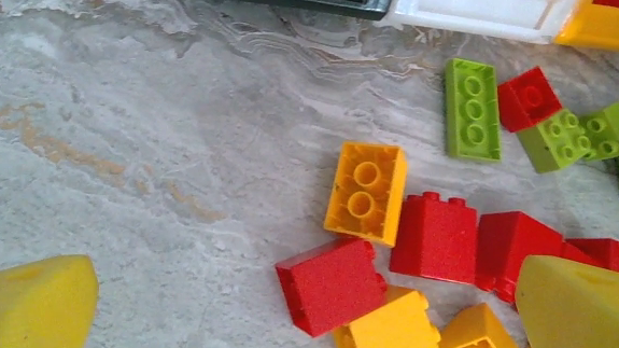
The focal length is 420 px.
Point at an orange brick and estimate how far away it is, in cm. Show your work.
Position in the image: (365, 191)
Endpoints: (333, 185), (402, 198)
Apparent span = √((402 - 333)² + (198 - 185)²) = 70 px
Physical span ≈ 3.6 cm
Distance from the camera = focal length · physical span / apparent span = 420 · 3.6 / 70 = 21.6 cm
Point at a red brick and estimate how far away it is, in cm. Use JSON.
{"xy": [329, 284], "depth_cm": 18.9}
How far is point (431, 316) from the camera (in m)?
0.23
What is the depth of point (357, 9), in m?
0.23
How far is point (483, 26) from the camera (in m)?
0.26
